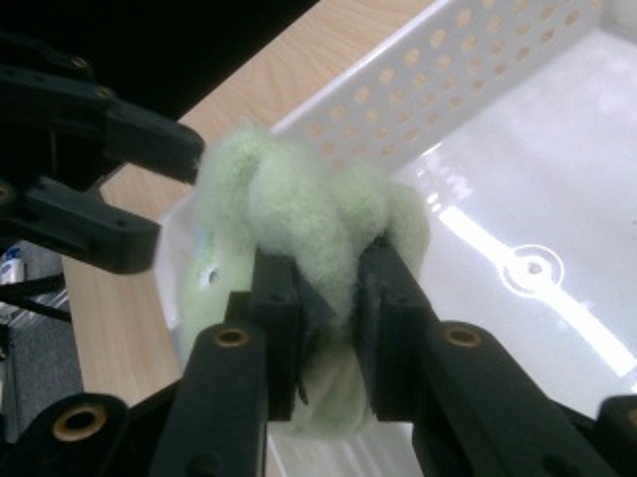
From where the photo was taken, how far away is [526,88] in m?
0.265

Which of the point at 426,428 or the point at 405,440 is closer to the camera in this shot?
the point at 426,428

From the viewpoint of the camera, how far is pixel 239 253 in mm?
91

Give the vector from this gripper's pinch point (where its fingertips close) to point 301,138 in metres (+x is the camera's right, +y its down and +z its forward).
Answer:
(-0.008, -0.059, 0.113)

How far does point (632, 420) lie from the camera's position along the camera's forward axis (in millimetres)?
57

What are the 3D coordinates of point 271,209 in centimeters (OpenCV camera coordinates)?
(-0.9, -0.6, 8.3)

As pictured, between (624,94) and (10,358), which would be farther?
(10,358)

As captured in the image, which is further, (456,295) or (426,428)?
(456,295)

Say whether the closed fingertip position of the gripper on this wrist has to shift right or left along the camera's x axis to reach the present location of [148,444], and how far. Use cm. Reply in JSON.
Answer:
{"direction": "left", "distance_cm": 2.2}

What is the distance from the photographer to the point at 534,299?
0.215m

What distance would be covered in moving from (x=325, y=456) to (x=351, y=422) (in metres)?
0.134

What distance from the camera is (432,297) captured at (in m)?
0.234

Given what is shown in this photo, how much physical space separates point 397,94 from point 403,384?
7.53 inches

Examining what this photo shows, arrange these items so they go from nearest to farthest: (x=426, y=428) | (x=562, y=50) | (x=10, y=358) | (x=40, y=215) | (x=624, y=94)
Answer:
1. (x=426, y=428)
2. (x=40, y=215)
3. (x=624, y=94)
4. (x=562, y=50)
5. (x=10, y=358)

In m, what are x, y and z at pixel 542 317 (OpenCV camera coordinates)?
(0.103, 0.037, 0.211)

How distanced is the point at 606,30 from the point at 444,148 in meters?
0.108

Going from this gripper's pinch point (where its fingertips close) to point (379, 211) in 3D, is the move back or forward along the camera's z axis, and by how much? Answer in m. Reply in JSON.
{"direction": "back", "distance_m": 0.020}

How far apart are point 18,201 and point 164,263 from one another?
0.091m

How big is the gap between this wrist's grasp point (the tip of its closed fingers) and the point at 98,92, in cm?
12.1

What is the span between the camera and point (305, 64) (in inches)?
14.15

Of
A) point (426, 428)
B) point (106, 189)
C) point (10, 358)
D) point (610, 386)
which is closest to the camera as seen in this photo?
point (426, 428)

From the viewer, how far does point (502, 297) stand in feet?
0.725

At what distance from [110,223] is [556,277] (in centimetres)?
19.9

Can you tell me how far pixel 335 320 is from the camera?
3.44 inches

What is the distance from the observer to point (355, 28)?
35.3 centimetres

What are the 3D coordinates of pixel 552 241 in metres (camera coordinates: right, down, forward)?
(0.114, 0.001, 0.223)

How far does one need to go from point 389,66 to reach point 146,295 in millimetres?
232
